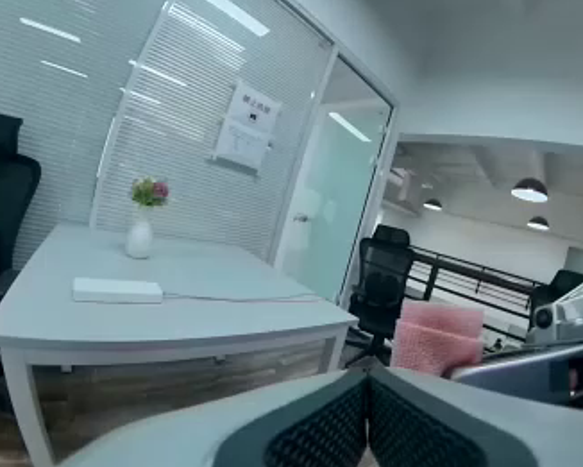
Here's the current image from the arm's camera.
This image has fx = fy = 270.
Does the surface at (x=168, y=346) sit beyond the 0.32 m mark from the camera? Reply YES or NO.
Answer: YES
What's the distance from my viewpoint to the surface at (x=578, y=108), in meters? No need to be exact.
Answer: about 1.3 m
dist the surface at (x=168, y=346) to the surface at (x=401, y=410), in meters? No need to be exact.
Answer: about 0.6 m
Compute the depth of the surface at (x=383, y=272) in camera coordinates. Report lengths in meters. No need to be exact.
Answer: about 2.3 m
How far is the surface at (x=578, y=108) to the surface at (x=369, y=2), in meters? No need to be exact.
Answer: about 2.1 m
